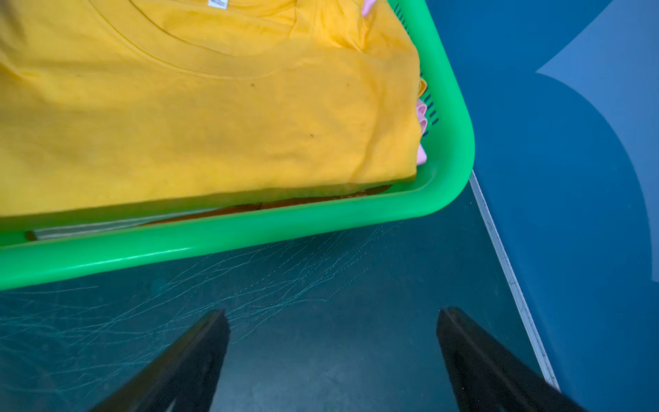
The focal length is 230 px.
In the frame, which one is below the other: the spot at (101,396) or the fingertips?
the spot at (101,396)

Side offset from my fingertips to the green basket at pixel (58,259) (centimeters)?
12.0 to the left

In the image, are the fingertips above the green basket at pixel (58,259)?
no

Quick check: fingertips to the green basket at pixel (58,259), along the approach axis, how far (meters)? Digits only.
0.016

